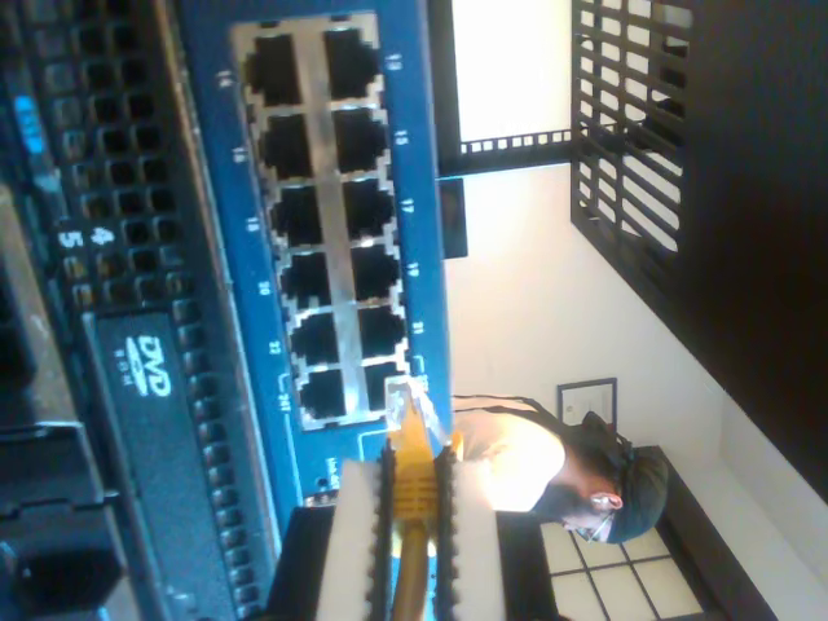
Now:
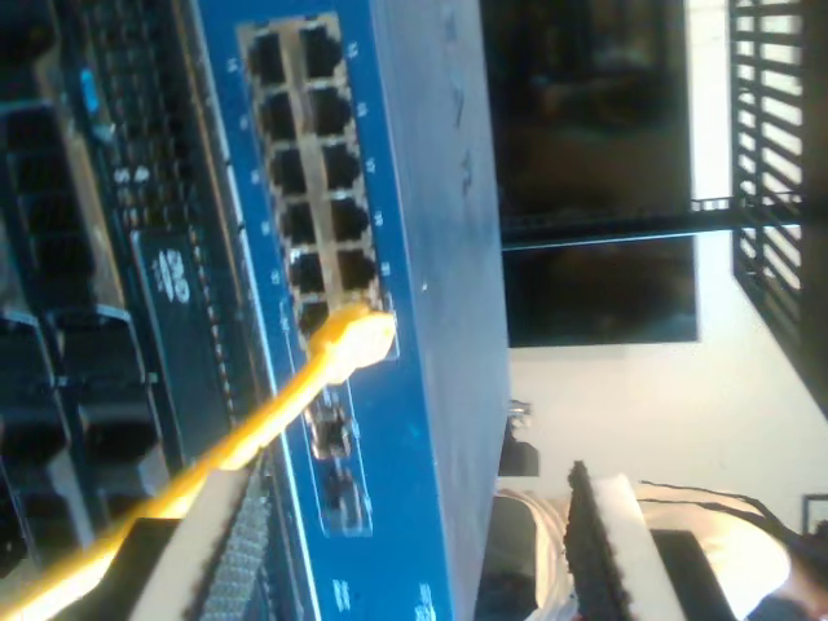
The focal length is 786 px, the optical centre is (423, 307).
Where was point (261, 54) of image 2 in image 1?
[264, 64]
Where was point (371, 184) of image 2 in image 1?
[407, 227]
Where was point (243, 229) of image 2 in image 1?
[233, 290]
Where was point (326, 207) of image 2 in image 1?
[346, 260]
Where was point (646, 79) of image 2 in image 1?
out of view
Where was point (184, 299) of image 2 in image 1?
[163, 394]
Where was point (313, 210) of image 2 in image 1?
[329, 264]
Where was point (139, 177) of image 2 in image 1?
[97, 241]
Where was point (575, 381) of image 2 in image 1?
hidden
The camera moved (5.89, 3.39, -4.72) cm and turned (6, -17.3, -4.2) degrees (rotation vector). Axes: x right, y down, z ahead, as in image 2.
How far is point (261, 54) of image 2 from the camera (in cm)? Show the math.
Same point in image 1: (264, 64)
Lens distortion: small
Without the rotation = (264, 64) rotated by (-6, 17.3, 4.2) degrees = (519, 152)
Shift in x = 519 − 261 = 258 px
Pixels from centre = 519 − 423 = 96 px
Depth = (focal length × move right − pixels from centre × move ahead) ÷ shift = (786 × 5.89 − 96 × (-4.72)) ÷ 258 = (4629.54 − (-453.12)) ÷ 258 = 5082.66 ÷ 258 = 19.7 cm
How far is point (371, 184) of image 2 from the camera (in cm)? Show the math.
Same point in image 1: (407, 227)
Lens distortion: small
Without the rotation = (407, 227) rotated by (-6, 17.3, 4.2) degrees = (653, 317)
Shift in x = 653 − 371 = 282 px
Pixels from centre = 653 − 423 = 230 px
Depth = (focal length × move right − pixels from centre × move ahead) ÷ shift = (786 × 5.89 − 230 × (-4.72)) ÷ 282 = (4629.54 − (-1085.6)) ÷ 282 = 5715.14 ÷ 282 = 20.3 cm
